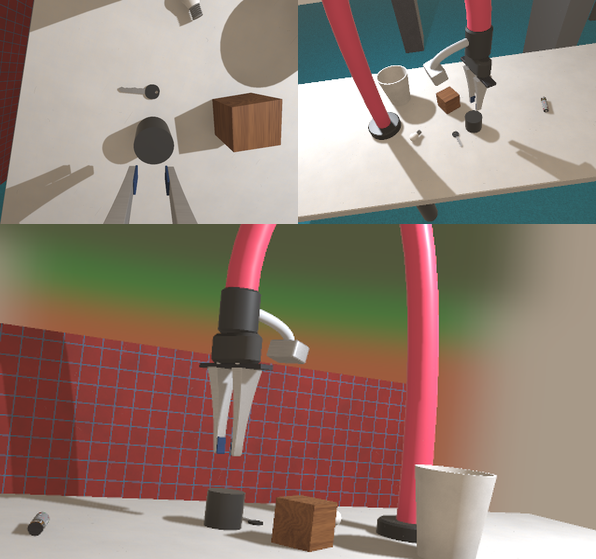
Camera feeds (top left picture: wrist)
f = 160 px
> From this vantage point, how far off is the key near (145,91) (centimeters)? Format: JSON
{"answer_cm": 20.4}
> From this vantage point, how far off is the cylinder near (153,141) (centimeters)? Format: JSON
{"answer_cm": 17.8}
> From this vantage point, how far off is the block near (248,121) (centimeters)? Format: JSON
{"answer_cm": 16.5}
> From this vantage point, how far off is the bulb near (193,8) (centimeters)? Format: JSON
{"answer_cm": 17.1}
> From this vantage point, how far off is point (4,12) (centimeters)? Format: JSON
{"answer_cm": 50.1}
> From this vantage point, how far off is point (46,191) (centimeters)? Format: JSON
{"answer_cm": 24.2}
